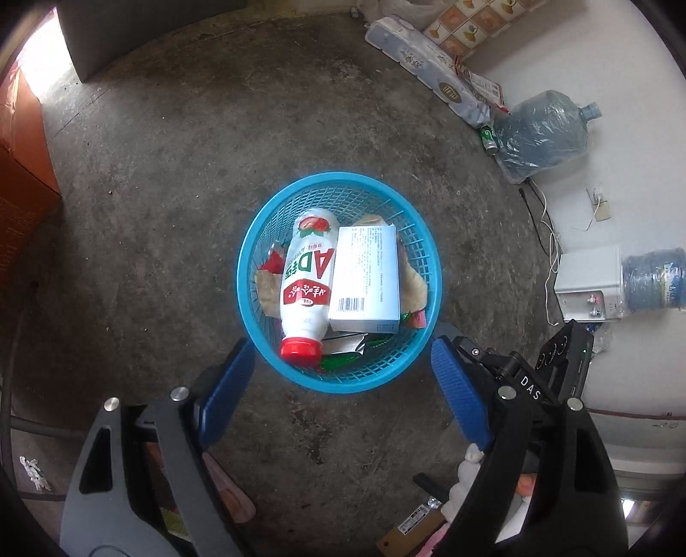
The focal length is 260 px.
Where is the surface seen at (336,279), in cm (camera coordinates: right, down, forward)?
(-0.9, 0.6, 29.0)

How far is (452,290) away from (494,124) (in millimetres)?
684

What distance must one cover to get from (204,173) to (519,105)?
41.36 inches

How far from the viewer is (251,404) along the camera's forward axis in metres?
0.43

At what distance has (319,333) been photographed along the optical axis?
251 millimetres

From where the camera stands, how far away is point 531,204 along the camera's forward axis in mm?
910

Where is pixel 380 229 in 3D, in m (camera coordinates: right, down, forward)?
(0.045, -0.056, 0.326)

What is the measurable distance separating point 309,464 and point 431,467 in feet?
1.27

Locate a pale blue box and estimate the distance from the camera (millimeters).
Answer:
(367,279), 286 millimeters

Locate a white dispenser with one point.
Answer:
(590, 283)

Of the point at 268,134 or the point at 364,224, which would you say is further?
the point at 268,134

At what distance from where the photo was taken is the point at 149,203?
0.38 meters

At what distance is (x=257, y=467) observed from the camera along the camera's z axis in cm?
41.1

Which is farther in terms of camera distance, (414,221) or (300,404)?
(300,404)

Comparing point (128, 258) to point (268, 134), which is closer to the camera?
point (128, 258)

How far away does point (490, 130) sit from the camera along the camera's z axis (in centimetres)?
74.6

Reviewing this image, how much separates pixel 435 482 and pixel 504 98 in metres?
1.46

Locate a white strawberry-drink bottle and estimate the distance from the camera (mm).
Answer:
(307, 283), 273 mm

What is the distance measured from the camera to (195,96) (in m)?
0.41

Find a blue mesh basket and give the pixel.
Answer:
(257,240)

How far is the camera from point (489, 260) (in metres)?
0.73
